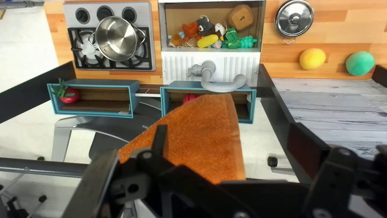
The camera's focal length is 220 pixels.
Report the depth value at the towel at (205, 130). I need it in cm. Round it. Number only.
32

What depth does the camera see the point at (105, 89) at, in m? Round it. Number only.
0.67

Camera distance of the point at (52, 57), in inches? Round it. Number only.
57

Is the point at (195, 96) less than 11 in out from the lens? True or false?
False

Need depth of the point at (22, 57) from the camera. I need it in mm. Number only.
1470

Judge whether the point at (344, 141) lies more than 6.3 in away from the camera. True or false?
True

